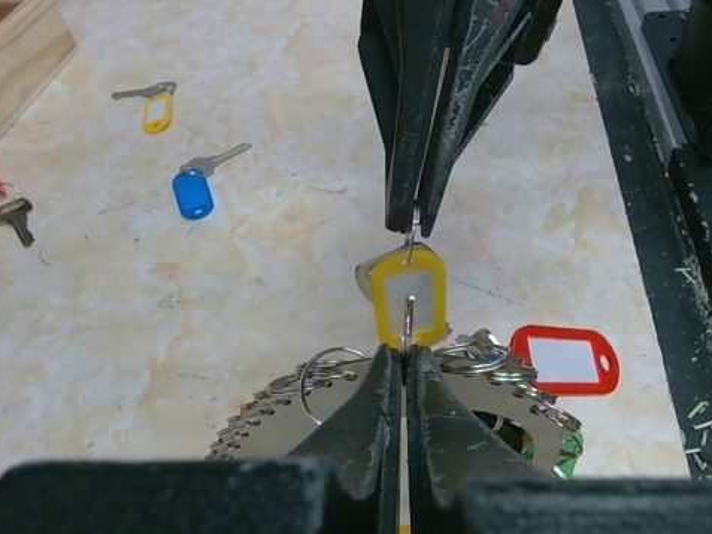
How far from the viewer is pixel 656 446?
0.810 feet

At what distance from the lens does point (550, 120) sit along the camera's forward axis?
41.3 centimetres

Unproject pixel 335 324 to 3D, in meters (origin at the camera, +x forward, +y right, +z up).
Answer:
(0.315, -0.011, -0.031)

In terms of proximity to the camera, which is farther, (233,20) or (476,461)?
(233,20)

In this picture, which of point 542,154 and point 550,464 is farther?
point 542,154

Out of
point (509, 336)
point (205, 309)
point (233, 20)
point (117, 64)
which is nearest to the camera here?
point (509, 336)

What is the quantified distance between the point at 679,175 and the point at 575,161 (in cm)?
6.7

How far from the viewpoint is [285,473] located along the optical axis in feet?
0.11

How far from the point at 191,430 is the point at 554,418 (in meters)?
0.19

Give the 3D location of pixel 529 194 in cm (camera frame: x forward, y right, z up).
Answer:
(36.5, 11.0, 4.6)

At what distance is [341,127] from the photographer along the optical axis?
0.44 m

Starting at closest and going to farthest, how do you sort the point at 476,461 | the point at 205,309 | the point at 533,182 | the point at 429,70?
the point at 476,461 → the point at 429,70 → the point at 205,309 → the point at 533,182

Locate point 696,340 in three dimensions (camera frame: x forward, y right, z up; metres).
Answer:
(0.297, 0.183, -0.039)

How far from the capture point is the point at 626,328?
11.41 inches

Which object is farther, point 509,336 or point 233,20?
point 233,20

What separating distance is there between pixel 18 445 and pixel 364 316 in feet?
0.59

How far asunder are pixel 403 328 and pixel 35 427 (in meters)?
0.23

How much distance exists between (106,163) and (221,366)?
8.46 inches

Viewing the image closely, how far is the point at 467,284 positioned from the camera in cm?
32.2

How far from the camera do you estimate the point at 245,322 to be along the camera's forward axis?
12.74 inches

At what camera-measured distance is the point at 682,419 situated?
0.881 ft

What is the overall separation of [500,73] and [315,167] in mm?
231

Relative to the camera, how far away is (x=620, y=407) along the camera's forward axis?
0.857 feet
